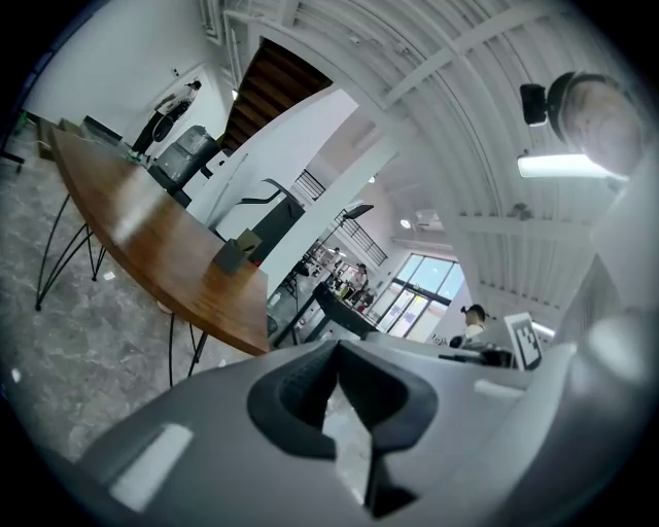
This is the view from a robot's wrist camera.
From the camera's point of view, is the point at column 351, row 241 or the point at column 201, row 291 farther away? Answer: The point at column 351, row 241.
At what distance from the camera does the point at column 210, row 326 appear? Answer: 25 centimetres.
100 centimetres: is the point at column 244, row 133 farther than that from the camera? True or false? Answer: True.
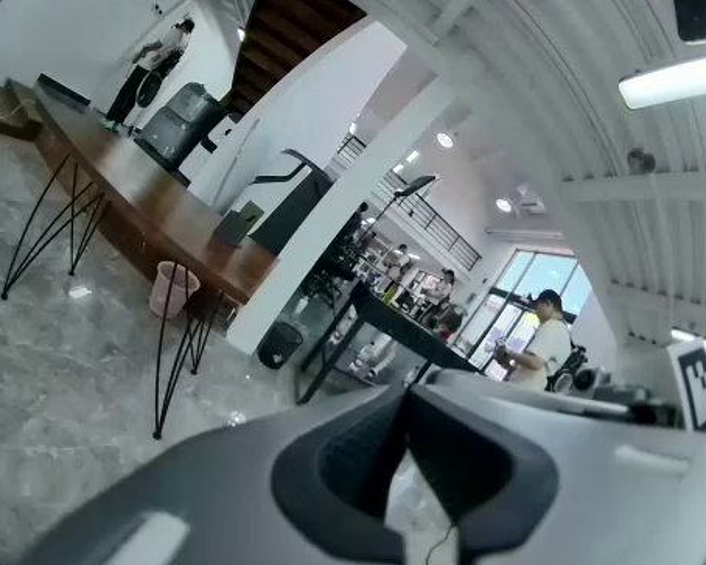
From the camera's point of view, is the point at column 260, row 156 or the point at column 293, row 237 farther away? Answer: The point at column 260, row 156.
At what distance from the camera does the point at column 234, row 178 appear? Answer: 179 centimetres.
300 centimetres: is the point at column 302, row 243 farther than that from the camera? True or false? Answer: False.
